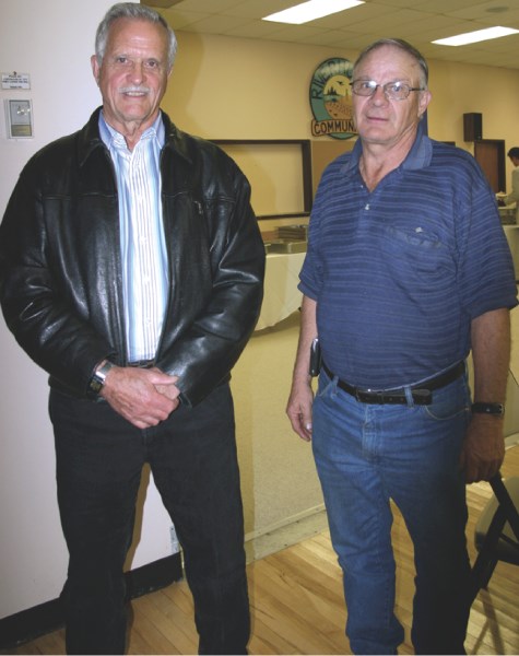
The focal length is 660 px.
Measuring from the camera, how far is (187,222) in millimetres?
1568

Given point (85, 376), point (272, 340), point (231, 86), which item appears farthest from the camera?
point (231, 86)

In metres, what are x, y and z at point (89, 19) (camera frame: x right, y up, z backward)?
(-0.52, 0.94, -2.00)

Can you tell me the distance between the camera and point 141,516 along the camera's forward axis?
2303mm

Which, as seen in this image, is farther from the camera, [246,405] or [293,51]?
[293,51]

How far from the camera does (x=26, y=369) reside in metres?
2.04

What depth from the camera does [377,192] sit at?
158 centimetres

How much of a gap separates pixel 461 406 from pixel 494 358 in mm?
153

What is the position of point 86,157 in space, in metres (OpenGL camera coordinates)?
(-0.40, 0.40, -1.53)

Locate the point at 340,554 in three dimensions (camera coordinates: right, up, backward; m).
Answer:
(0.22, -0.61, -1.78)

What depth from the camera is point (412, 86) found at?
1574 millimetres

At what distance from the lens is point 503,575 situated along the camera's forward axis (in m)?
2.38

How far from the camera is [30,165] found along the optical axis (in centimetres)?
157

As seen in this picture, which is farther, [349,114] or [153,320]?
[349,114]

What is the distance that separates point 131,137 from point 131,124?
36mm

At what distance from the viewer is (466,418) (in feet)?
5.37

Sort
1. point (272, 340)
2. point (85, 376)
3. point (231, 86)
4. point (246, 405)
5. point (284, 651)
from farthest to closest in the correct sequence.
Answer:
point (231, 86) > point (272, 340) > point (246, 405) > point (284, 651) > point (85, 376)

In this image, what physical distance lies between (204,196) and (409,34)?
8.25 metres

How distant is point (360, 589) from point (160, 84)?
4.47 feet

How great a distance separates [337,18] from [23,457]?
280 inches

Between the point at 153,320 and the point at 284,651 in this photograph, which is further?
the point at 284,651

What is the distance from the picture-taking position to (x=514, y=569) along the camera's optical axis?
2.42 meters

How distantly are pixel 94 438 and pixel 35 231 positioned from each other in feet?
1.66
